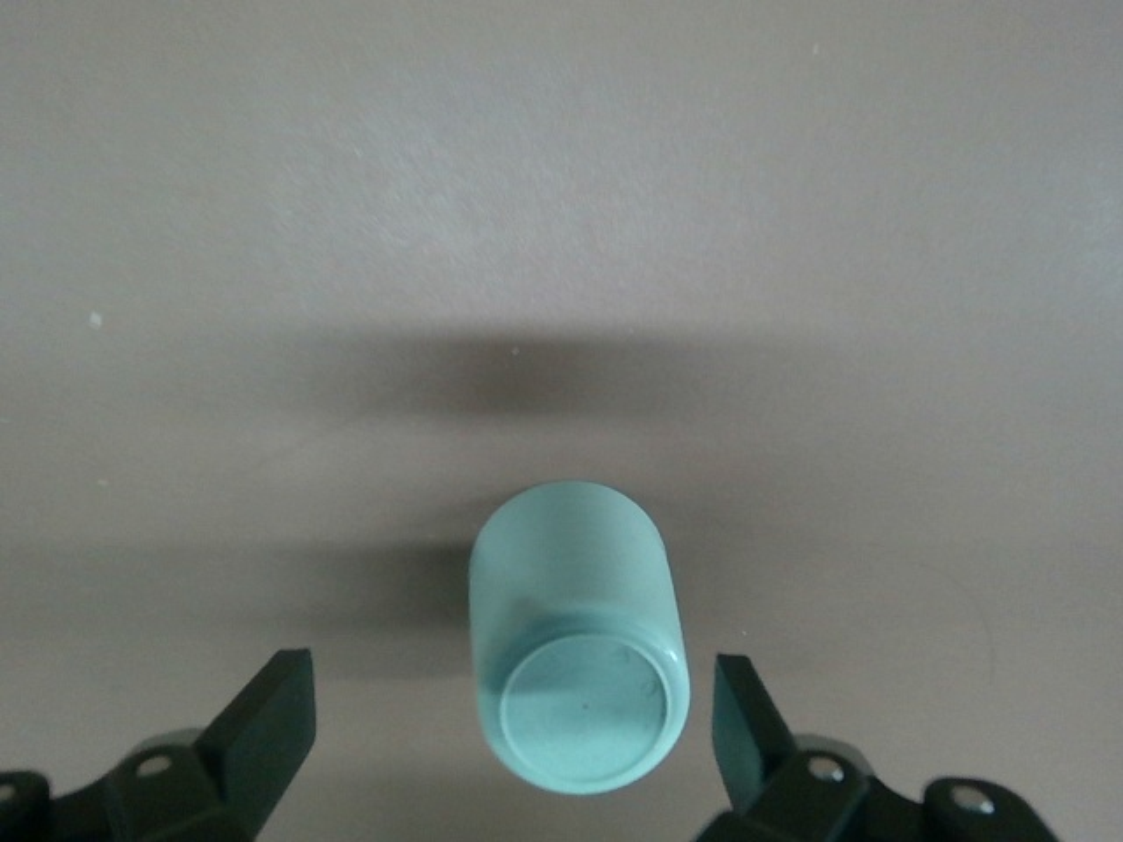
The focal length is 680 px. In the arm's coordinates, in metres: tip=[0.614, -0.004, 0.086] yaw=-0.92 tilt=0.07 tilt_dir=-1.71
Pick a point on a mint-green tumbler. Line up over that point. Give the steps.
Mint-green tumbler: at (583, 683)
Where the gripper would land: (521, 668)
Offset right in the image ≈ 0.015 m
Offset up in the image ≈ -0.005 m
Image right, in the arm's axes = (cos(yaw), sin(yaw)) = (cos(-0.92), sin(-0.92)) = (0.606, -0.796)
Image up, in the arm's axes = (-sin(yaw), cos(yaw)) = (0.796, 0.606)
Move = offset right · image right + offset up · image up = 0.015 · (0.606, -0.796) + (-0.005) · (0.796, 0.606) = (0.005, -0.015) m
Goal = tip + move = (0.614, -0.004) + (0.005, -0.015) = (0.619, -0.019) m
Distance to move = √(0.005² + (-0.015)²) = 0.016 m
Lined up to begin with (within 0.02 m)? 0.016 < 0.02, so yes
